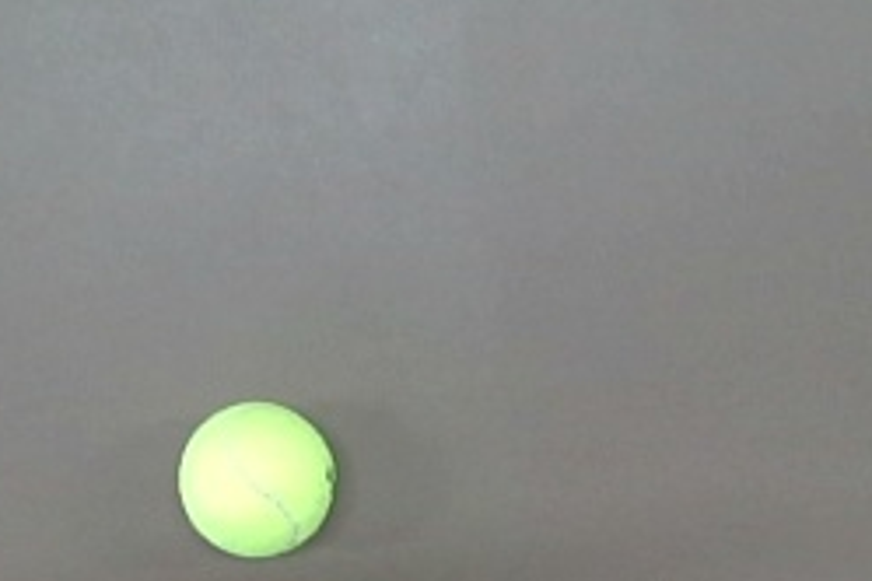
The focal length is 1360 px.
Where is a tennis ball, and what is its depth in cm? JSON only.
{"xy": [257, 470], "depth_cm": 55.2}
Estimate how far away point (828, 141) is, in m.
0.583
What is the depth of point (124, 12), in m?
0.571
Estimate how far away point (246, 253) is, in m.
0.589
